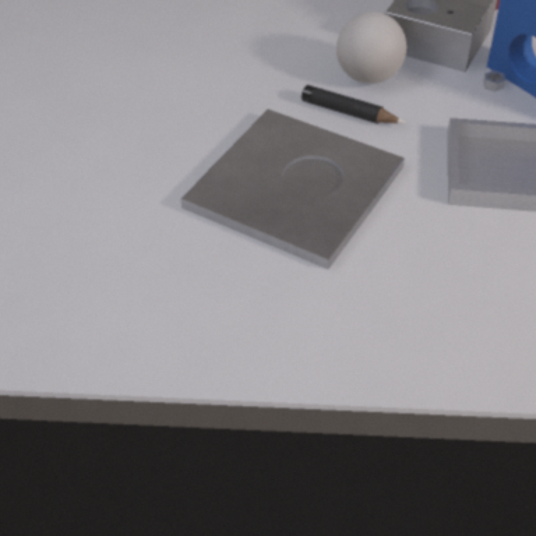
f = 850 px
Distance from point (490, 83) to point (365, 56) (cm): 11 cm
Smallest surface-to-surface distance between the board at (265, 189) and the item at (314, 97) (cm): 3 cm
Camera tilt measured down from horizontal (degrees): 48°
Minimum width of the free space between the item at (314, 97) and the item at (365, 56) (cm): 2 cm
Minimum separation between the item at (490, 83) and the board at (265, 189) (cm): 12 cm
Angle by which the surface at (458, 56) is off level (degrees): 90°
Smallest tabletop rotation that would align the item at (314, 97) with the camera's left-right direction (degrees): 27°
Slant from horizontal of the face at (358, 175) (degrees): 0°
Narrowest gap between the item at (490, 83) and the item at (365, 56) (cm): 7 cm
